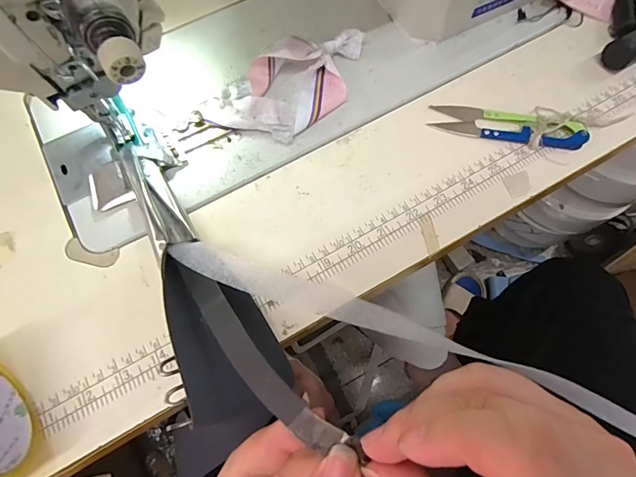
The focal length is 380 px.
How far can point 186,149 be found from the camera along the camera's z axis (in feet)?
1.03

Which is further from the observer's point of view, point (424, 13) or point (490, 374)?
point (424, 13)

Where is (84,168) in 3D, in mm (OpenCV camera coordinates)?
(-190, -57, 312)

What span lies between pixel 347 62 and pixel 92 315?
28.9 centimetres

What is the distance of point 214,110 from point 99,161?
0.338 feet

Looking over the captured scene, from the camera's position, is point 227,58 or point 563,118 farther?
point 227,58

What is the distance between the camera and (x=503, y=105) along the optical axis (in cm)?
32.0

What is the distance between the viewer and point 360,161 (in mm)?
310

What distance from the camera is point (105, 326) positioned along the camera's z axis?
0.27 m

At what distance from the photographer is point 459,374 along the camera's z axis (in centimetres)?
17.6

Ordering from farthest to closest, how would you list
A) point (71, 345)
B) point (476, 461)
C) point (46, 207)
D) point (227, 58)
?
point (227, 58), point (46, 207), point (71, 345), point (476, 461)

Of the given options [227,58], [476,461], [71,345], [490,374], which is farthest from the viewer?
[227,58]

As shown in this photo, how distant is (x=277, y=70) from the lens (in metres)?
0.34

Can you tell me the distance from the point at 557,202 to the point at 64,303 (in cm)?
87.8

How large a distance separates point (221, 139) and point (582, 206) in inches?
30.86

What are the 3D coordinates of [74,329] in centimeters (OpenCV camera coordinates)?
(-17.0, 6.4, 26.8)

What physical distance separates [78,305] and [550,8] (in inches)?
18.67

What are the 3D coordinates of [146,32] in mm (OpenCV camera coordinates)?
(-109, -131, 244)

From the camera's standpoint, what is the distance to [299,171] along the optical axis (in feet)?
1.02

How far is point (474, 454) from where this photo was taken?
12.8 cm

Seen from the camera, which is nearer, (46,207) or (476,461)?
(476,461)

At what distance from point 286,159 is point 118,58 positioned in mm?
149

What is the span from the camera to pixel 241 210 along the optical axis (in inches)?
11.66
